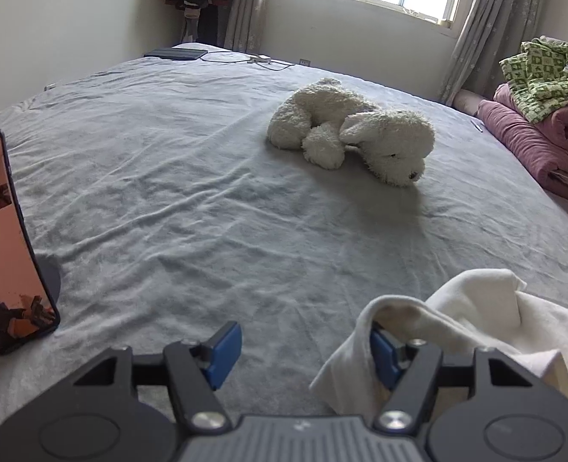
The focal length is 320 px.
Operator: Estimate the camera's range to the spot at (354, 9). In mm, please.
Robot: about 1919 millimeters
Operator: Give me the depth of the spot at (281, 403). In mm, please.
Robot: about 193 millimeters
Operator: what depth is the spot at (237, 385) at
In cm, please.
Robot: about 19.9 centimeters
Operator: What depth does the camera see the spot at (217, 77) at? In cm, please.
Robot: about 90.6 centimeters
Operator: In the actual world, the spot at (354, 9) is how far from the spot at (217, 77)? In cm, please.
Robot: about 170.8 centimeters
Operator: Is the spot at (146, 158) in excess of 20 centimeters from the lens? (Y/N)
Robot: Y
